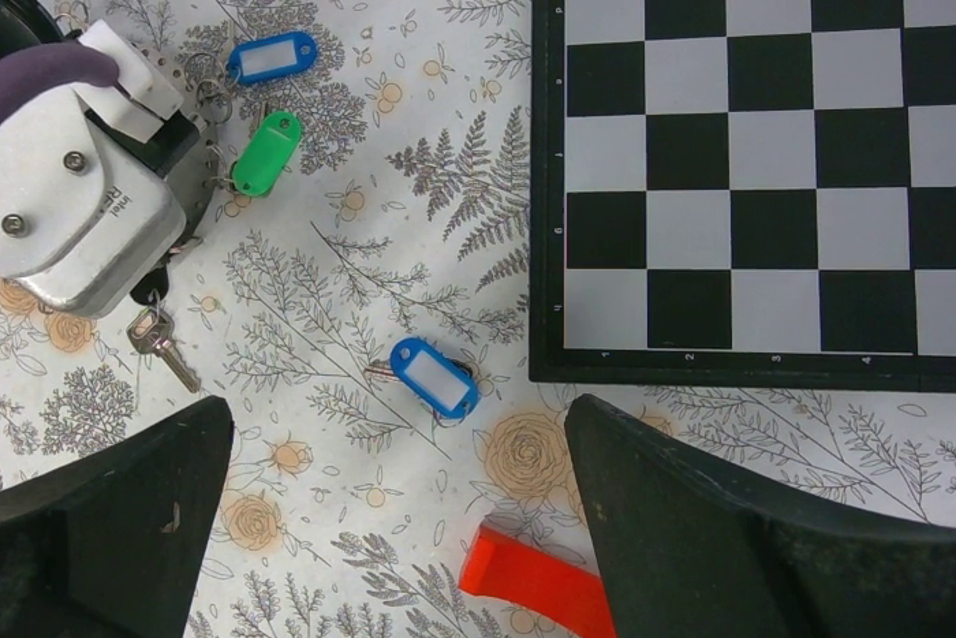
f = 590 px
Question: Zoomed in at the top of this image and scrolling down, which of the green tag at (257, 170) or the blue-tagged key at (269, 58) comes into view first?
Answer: the blue-tagged key

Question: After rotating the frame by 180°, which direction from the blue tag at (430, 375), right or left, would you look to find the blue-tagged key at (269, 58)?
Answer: right

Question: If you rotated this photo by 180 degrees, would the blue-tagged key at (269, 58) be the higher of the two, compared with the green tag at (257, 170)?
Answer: no

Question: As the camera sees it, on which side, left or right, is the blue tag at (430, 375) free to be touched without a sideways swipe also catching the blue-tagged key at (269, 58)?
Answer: right

